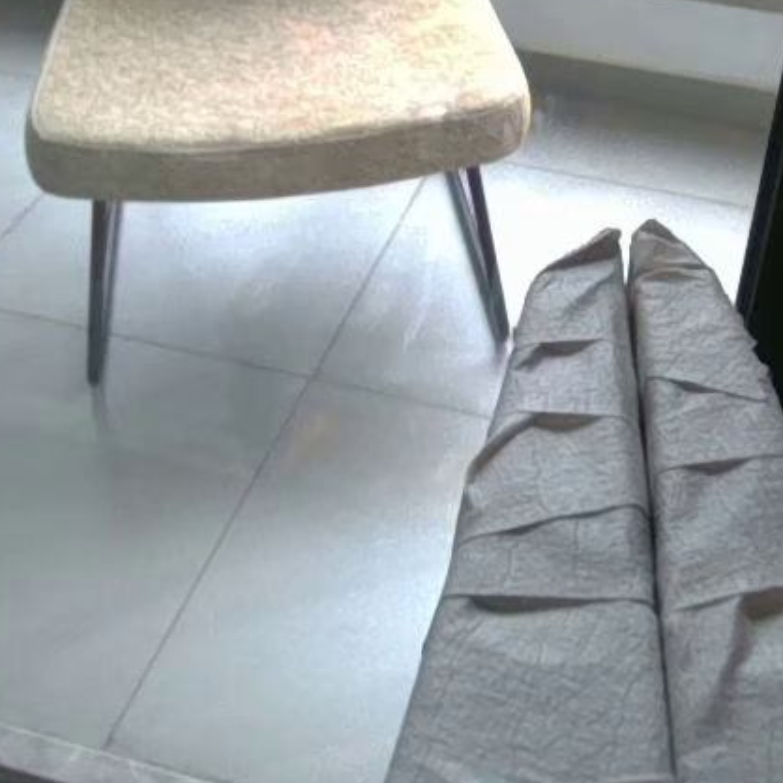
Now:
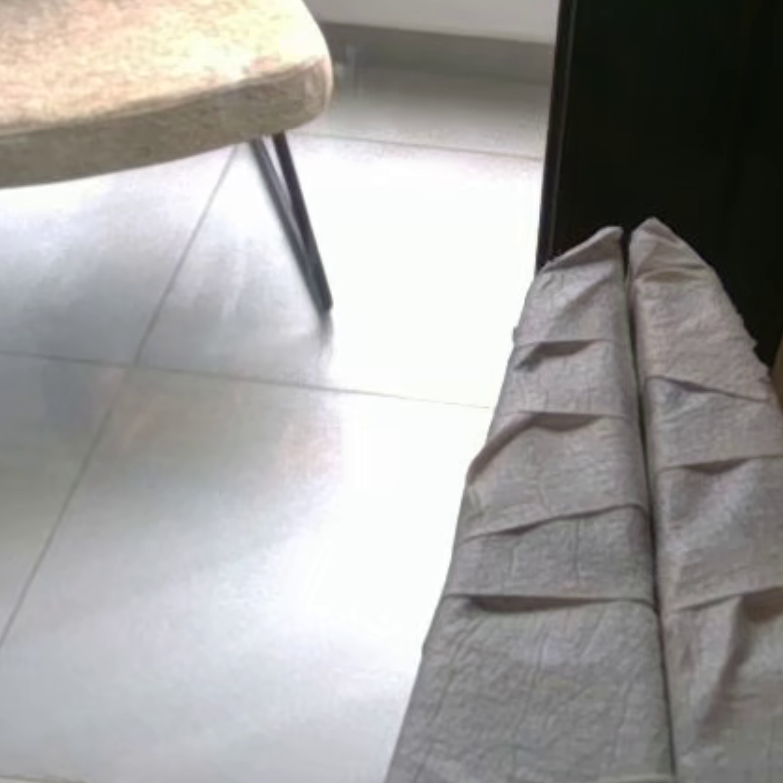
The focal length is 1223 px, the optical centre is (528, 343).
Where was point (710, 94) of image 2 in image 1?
out of view
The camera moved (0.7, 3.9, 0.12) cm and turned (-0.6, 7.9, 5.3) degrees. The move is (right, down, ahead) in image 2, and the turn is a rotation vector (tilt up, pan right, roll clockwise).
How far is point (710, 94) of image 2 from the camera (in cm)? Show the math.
Match in image 1: out of view, so can't triangulate
Depth: about 50.8 cm
